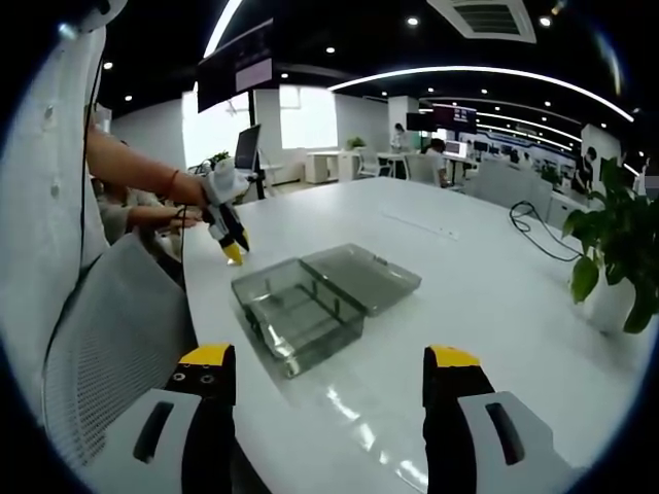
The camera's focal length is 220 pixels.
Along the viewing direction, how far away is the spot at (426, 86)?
411.2 centimetres
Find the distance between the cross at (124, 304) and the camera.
not in frame
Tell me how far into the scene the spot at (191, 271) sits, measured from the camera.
40.5 centimetres
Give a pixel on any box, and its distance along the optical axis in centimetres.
(300, 309), 30.2 centimetres
